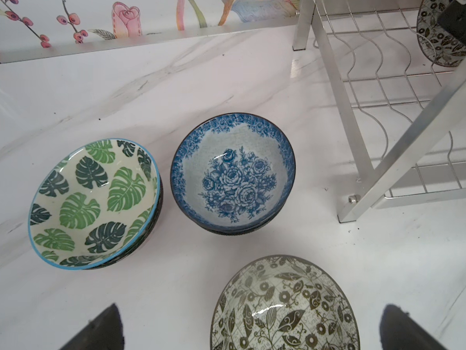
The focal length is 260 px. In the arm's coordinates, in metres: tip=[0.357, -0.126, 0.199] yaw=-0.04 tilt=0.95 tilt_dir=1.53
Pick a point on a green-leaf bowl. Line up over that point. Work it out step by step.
Green-leaf bowl: at (95, 204)
Going straight down, the gripper lands at: (252, 319)
Gap right in the picture ≈ -0.168 m
Gap up in the picture ≈ 0.103 m
Picture right, in the arm's axes = (cos(yaw), sin(yaw)) = (cos(-0.04), sin(-0.04)) = (0.999, -0.040)
Picture up, in the arm's axes = (-sin(yaw), cos(yaw)) = (0.040, 0.999)
Move = gap right · picture right + gap up · picture up = -0.168 · (0.999, -0.040) + 0.103 · (0.040, 0.999) = (-0.164, 0.110) m
Target = tip + move = (0.357, -0.126) + (-0.164, 0.110) = (0.193, -0.016) m
Length of the move = √((-0.164)² + 0.110²) = 0.197 m
Already lined up (within 0.02 m)? 0.197 ≥ 0.02, so no
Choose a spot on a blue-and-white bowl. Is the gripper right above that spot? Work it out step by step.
Blue-and-white bowl: at (232, 175)
Going straight down, the gripper lands at: (252, 319)
Gap right in the picture ≈ -0.021 m
Gap up in the picture ≈ 0.132 m
Picture right, in the arm's axes = (cos(yaw), sin(yaw)) = (cos(-0.04), sin(-0.04)) = (0.999, -0.040)
Picture up, in the arm's axes = (-sin(yaw), cos(yaw)) = (0.040, 0.999)
Move = gap right · picture right + gap up · picture up = -0.021 · (0.999, -0.040) + 0.132 · (0.040, 0.999) = (-0.016, 0.133) m
Target = tip + move = (0.357, -0.126) + (-0.016, 0.133) = (0.341, 0.007) m
Length of the move = √((-0.016)² + 0.133²) = 0.134 m
Lined up (within 0.02 m)? 0.134 ≥ 0.02, so no
